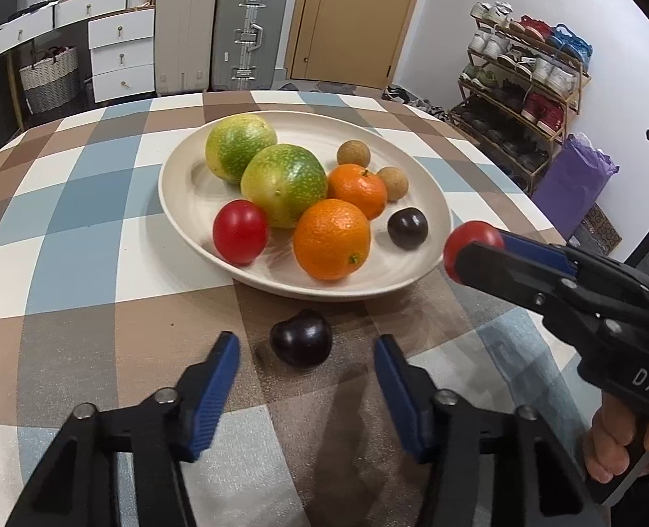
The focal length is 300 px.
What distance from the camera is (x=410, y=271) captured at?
20.1 cm

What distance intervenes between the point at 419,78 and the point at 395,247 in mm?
3083

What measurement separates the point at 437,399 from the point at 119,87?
2.060 metres

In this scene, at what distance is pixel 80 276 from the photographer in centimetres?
15.1

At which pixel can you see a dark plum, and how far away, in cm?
(301, 345), 13.9 cm

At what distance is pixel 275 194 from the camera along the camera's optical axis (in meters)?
0.172

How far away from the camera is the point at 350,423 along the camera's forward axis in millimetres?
139

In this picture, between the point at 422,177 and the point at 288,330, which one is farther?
the point at 422,177

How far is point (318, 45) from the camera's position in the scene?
2.191 metres

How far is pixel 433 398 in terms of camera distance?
2.95 inches

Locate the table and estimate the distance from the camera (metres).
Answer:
(75,260), 0.156 metres

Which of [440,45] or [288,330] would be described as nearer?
[288,330]

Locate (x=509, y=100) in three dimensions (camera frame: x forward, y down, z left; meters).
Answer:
(1.350, -1.003, -1.165)

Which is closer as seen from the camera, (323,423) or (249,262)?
(323,423)

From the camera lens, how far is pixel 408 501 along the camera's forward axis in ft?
0.371

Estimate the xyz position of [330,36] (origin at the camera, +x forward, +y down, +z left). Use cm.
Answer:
(215.2, -211.7, -9.8)

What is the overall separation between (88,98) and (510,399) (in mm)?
2315

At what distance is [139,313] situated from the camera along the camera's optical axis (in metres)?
0.149

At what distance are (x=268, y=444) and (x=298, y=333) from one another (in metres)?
0.060
